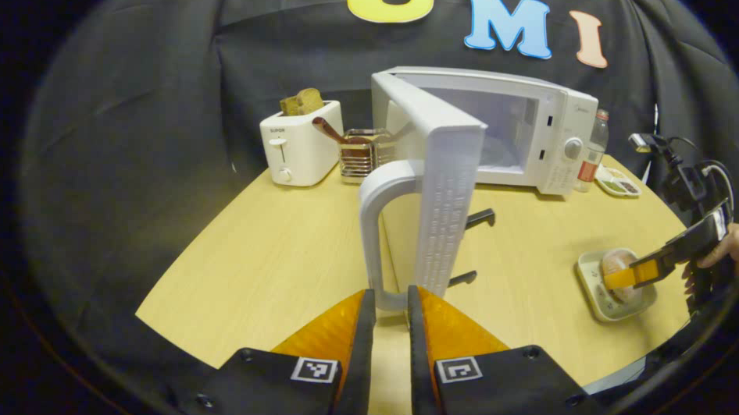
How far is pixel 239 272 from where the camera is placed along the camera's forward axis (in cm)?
33.2

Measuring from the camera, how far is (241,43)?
2.090 ft

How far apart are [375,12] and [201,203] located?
3.120 feet

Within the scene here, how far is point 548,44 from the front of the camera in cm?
55.8

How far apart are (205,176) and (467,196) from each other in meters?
0.879

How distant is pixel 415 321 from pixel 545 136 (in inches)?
18.53

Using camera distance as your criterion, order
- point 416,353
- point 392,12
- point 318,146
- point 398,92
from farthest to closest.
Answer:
point 392,12
point 318,146
point 398,92
point 416,353

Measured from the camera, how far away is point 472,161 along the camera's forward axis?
11.6 centimetres

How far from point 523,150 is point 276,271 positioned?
0.526 metres

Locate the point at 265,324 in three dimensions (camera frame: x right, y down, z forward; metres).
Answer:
(-0.132, 0.169, 0.262)

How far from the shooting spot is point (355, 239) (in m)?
0.396

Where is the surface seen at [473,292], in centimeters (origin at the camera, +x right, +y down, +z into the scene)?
(13.4, 13.1, 29.4)

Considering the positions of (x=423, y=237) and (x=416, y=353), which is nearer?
(x=416, y=353)

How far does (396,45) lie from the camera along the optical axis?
0.667 meters

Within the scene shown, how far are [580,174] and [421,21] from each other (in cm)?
73.5

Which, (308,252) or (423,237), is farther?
(308,252)

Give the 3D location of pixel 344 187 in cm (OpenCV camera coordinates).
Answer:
(-5.5, -4.8, 53.1)

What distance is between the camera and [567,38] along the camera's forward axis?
50.7 cm

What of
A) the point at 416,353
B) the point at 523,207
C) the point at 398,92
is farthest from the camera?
the point at 523,207

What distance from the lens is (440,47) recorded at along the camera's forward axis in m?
0.657

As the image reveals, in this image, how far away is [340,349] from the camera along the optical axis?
8.6cm

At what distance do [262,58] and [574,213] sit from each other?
1.081 m

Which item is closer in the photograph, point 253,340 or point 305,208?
point 253,340
